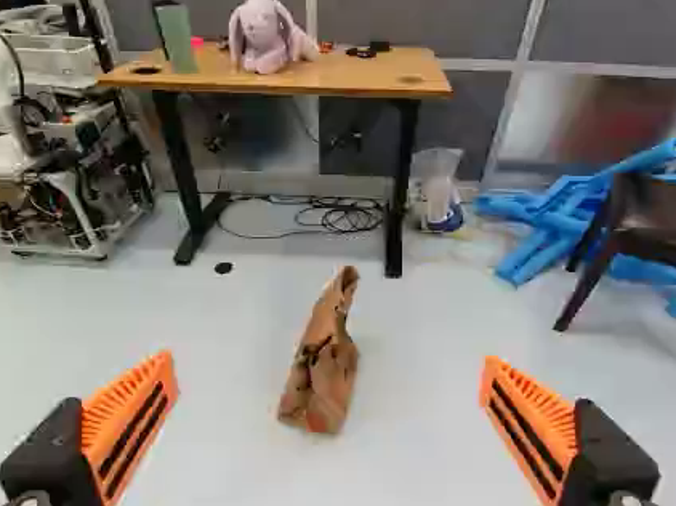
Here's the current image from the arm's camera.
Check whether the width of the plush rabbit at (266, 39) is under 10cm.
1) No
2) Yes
1) No
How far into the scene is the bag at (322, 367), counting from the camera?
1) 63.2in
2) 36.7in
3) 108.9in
2) 36.7in
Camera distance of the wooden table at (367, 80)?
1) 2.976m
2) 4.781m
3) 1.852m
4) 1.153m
4) 1.153m
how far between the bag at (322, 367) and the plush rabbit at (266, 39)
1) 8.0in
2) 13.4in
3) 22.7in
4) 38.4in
4) 38.4in
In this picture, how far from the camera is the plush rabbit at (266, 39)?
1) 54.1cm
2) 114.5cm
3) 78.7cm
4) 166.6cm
2) 114.5cm
